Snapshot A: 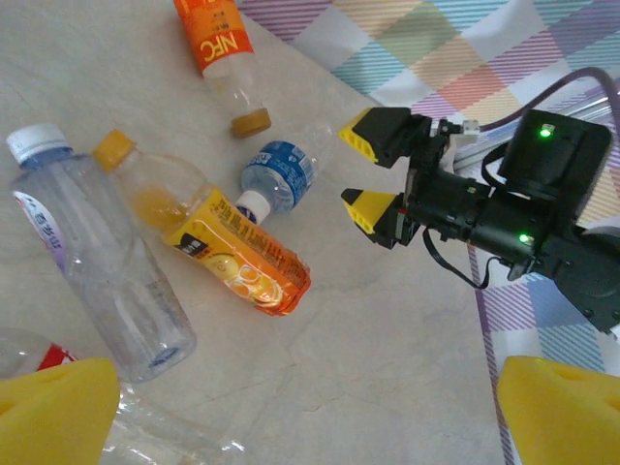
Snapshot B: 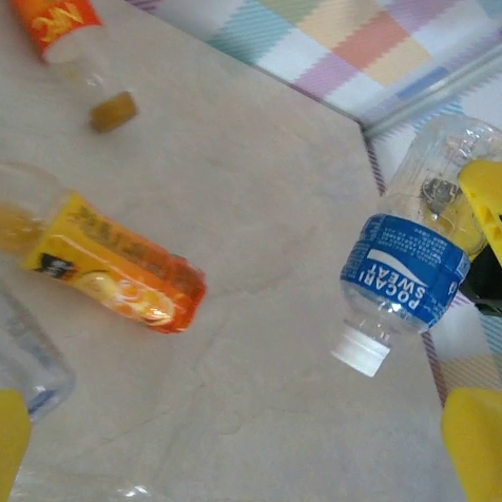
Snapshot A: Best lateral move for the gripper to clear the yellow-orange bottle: right.
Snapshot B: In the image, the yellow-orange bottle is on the left.
